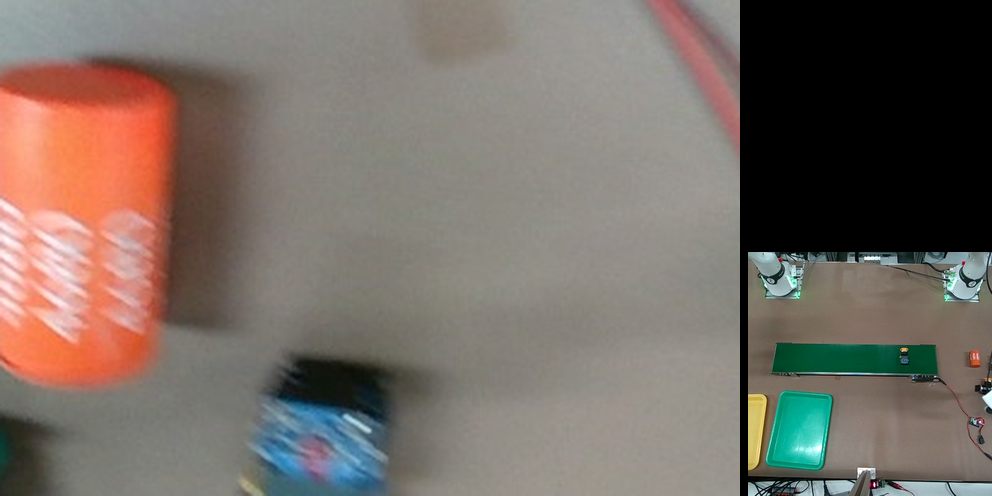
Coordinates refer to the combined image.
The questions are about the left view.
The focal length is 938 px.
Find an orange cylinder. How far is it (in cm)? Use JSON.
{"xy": [78, 255], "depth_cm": 24.5}
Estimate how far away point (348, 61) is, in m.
0.26
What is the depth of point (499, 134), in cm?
25.7
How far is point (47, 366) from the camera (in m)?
0.25
